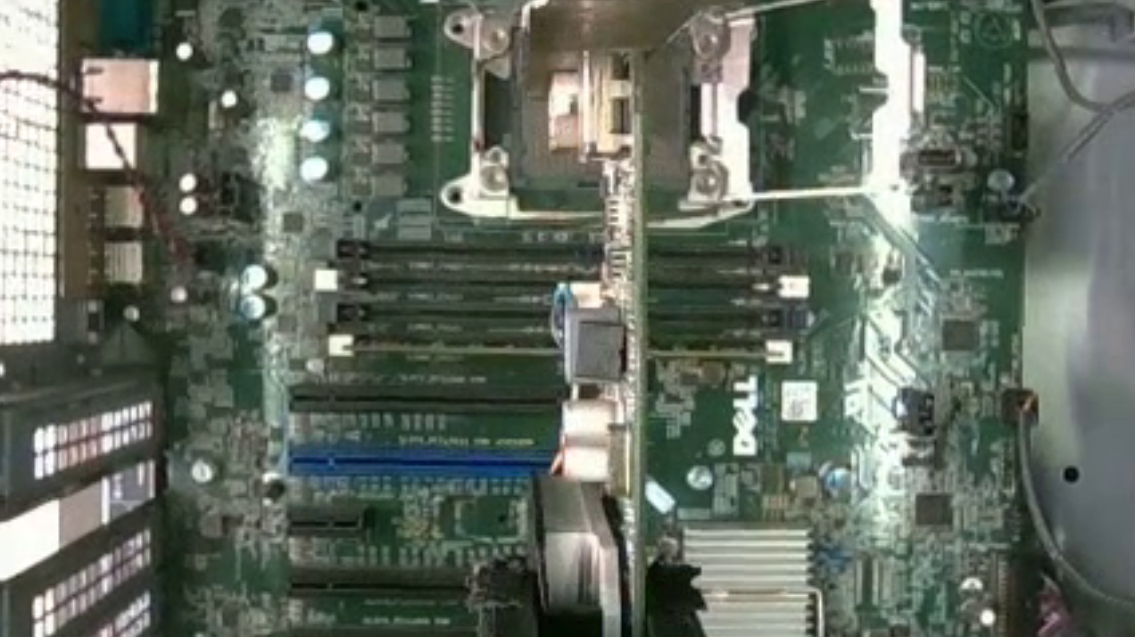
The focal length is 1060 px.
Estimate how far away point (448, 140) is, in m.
0.348
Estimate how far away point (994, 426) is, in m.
0.348
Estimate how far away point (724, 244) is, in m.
0.347
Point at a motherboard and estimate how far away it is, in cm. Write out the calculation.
Location: (378, 236)
Opposite edges: (106, 281), (1021, 270)
Size in pixels = √((1021 - 106)² + (281 - 270)²) = 915 px
Actual size ≈ 29.8 cm
Depth = focal length · actual size / size in pixels = 1060 · 29.8 / 915 = 34.5 cm
